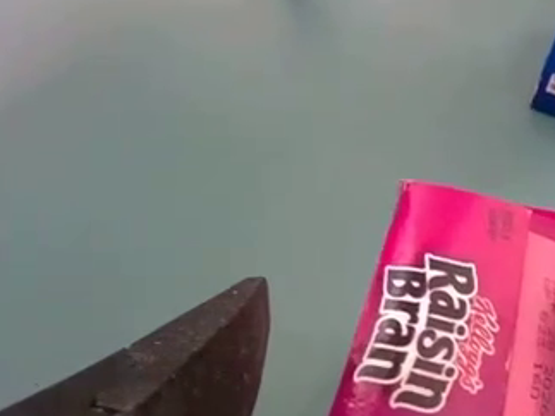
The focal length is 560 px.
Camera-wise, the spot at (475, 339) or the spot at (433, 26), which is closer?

The spot at (475, 339).

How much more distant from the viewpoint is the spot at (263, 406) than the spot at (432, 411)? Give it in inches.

4.8 inches.

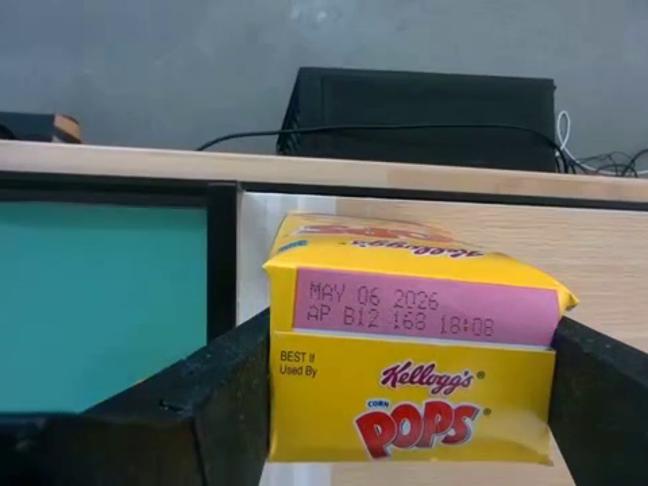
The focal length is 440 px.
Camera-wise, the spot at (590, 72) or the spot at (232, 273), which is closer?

The spot at (232, 273).

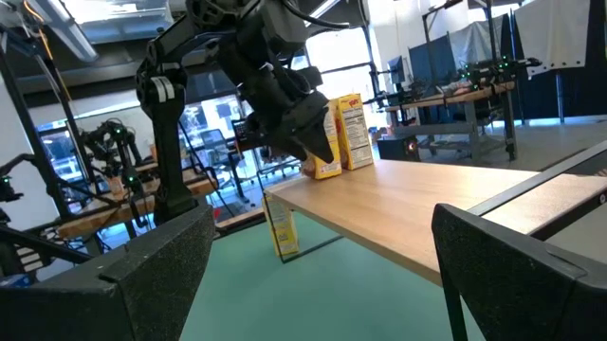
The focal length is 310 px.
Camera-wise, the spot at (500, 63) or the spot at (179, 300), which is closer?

The spot at (179, 300).

